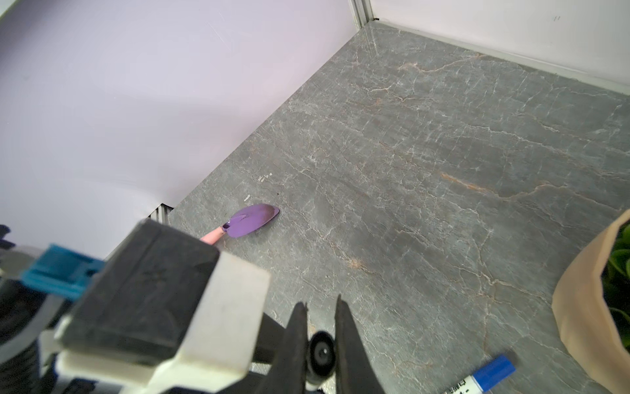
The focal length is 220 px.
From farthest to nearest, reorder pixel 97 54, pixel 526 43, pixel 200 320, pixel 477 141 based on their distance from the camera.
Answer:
pixel 97 54, pixel 526 43, pixel 477 141, pixel 200 320

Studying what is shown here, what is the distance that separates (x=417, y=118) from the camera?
0.364m

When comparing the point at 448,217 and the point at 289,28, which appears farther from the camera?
the point at 289,28

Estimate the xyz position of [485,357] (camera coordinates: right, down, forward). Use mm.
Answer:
(161, 152, 214)

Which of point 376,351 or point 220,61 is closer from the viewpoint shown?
point 376,351

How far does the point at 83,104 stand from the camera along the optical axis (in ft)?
1.364

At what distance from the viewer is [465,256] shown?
0.838 feet

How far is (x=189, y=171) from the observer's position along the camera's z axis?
57.9cm

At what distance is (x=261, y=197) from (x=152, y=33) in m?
0.344

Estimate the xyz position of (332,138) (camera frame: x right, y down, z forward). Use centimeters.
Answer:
(2.7, -9.5, 43.3)

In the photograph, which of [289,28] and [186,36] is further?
[289,28]

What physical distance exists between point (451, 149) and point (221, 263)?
338 millimetres

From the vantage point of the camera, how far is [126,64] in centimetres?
41.2

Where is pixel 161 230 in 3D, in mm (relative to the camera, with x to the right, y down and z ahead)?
(-47, 11, 67)

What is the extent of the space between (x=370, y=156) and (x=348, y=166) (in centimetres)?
3.9

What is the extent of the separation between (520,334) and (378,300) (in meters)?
0.135

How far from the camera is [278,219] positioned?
406 mm

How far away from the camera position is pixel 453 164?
30.6 cm

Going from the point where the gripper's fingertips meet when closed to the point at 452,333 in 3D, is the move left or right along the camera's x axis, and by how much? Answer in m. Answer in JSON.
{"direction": "right", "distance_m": 0.141}

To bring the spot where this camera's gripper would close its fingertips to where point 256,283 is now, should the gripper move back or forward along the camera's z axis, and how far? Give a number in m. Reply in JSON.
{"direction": "back", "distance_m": 0.018}

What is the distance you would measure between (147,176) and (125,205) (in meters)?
0.099

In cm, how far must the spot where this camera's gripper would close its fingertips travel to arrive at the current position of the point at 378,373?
21.7

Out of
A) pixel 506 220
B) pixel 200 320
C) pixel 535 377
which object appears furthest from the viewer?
pixel 506 220

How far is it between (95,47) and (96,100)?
0.089 m

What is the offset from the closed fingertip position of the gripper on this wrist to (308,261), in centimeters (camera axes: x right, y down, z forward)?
(-1.4, 5.3, 24.8)

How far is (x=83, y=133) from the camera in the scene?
44.0cm

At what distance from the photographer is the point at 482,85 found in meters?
0.337
